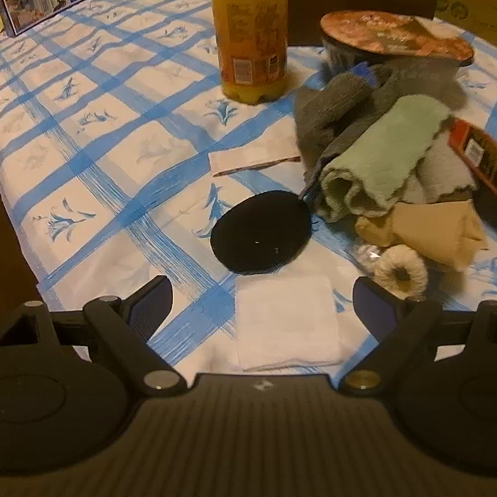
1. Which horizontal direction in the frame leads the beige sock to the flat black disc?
left
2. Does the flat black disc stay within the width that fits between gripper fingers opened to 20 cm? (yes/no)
yes
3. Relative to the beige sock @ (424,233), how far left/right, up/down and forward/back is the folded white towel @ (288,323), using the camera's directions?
9.6 cm left; 6.6 cm down; 1.4 cm forward
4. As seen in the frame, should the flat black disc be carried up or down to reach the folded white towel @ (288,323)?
down
